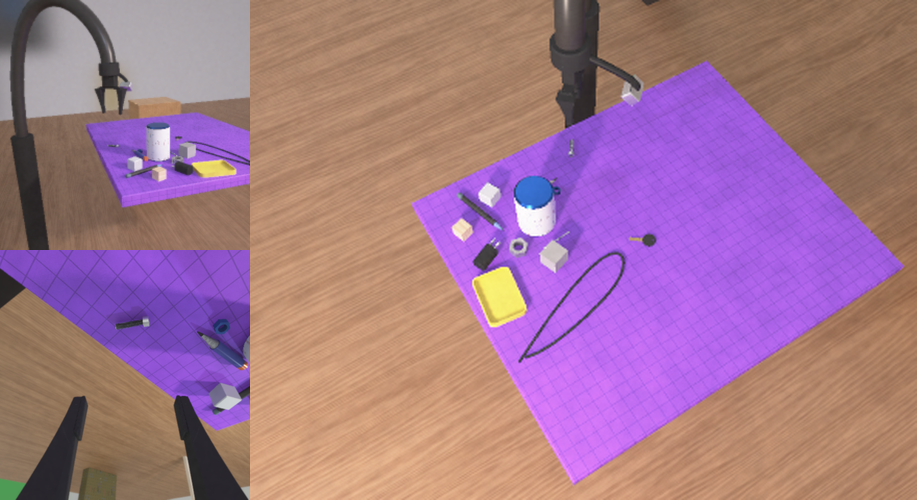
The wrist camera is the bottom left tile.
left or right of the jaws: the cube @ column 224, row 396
right
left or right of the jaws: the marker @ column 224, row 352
right
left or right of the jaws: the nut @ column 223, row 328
right
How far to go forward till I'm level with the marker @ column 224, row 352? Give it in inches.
4.3
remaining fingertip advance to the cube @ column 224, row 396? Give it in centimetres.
9.2
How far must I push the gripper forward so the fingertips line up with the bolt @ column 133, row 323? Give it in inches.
4.6
